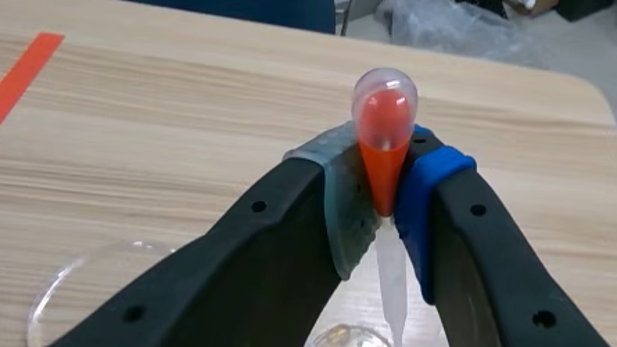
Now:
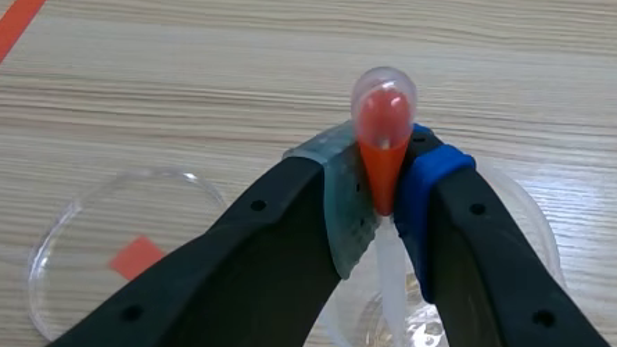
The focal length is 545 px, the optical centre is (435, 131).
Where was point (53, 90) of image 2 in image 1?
[36, 172]
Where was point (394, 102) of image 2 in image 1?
moved
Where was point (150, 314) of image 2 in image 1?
on the gripper
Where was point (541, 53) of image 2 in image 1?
hidden
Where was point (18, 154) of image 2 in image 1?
[8, 226]
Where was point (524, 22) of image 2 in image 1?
hidden
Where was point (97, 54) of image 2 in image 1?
[75, 143]
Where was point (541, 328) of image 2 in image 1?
on the gripper
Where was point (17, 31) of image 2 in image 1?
out of view
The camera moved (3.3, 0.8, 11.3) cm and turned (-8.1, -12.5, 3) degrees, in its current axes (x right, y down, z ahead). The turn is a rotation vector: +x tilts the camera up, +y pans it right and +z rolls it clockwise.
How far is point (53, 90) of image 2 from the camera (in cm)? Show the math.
In image 1: (36, 172)
Lens distortion: too large to triangulate
Depth by eye ≈ 31.4 cm
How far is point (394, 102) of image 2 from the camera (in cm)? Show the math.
In image 1: it moved, so can't triangulate
Depth by eye ≈ 9.9 cm
